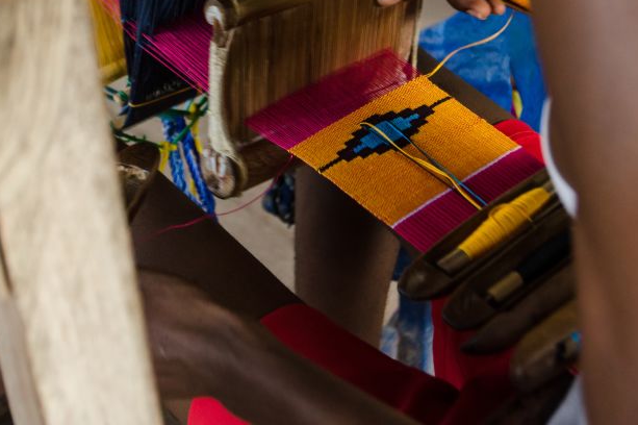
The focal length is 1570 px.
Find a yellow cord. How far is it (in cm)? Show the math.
Location: (427, 167)
Edges: (363, 122), (482, 206)
Size in the image = √((482 − 363)² + (206 − 122)²) = 146 px
Physical size ≈ 8.6 cm
Distance from the camera = focal length × physical size / size in the image = 1570 × 8.6 / 146 = 92.5 cm
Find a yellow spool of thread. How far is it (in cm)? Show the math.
Location: (498, 228)
Edges: (442, 269), (546, 191)
Size in the image = √((546 − 442)² + (269 − 191)²) = 130 px
Physical size ≈ 6.9 cm
Distance from the camera = focal length × physical size / size in the image = 1570 × 6.9 / 130 = 83.3 cm
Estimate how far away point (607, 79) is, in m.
0.594
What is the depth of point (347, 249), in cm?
105.7
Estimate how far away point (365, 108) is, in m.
0.974
